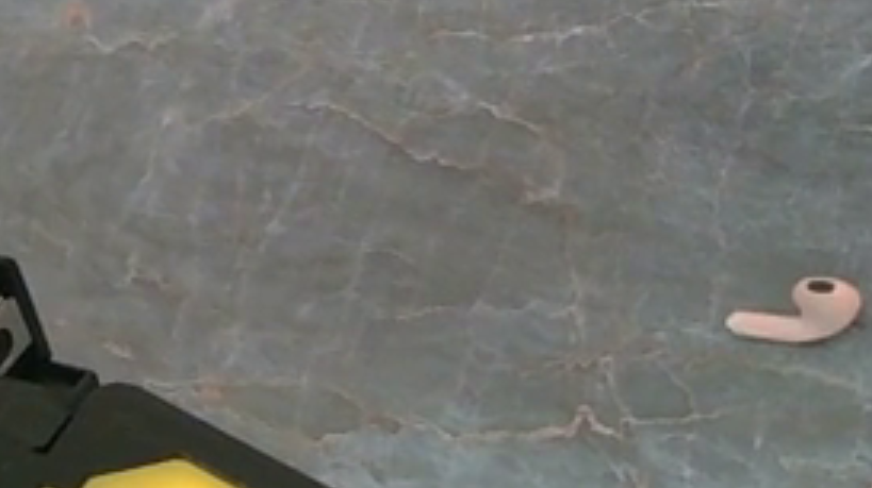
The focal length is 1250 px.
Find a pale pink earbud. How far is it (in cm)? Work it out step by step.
Location: (828, 304)
Edge pixels: (756, 337), (857, 289)
Size in the image = sqrt((857 - 756)^2 + (337 - 289)^2) = 112 px
Physical size: about 2.8 cm
Distance from the camera = focal length * physical size / size in the image = 1250 * 2.8 / 112 = 31.2 cm
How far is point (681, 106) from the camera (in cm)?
35.3
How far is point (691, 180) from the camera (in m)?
0.34
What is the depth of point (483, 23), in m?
0.40
